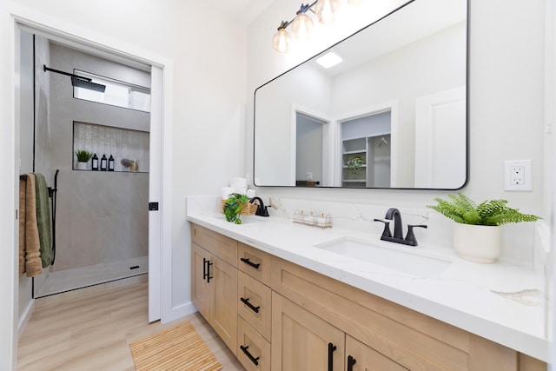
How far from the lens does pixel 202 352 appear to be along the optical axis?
1435 millimetres

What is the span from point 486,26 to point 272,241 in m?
1.26

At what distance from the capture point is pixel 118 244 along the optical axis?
285cm

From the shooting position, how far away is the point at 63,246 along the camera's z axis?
8.27 feet

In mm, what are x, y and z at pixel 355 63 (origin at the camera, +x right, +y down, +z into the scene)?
(462, -722, 1316)

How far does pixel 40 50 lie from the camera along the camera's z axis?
213 centimetres

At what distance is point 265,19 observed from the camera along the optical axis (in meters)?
1.99

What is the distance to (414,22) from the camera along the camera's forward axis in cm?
109

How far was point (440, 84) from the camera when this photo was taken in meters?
1.01

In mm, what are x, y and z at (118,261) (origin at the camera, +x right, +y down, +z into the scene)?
(-2001, 960, 2783)

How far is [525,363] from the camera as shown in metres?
0.44

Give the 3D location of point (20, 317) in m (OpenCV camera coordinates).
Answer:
(-1.89, 0.97, 1.63)

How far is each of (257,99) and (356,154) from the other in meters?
1.19

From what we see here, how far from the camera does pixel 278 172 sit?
1.88 metres

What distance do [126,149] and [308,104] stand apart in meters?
2.73

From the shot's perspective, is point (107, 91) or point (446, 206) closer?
point (446, 206)

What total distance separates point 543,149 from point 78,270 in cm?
377

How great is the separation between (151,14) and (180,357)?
2.43 m

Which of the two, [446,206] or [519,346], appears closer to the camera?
[519,346]

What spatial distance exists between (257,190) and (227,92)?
98cm

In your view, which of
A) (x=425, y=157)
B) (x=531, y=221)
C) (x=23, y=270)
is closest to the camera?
(x=531, y=221)

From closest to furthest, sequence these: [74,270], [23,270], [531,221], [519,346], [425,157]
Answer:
[519,346] < [531,221] < [425,157] < [23,270] < [74,270]

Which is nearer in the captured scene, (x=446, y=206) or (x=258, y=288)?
(x=446, y=206)
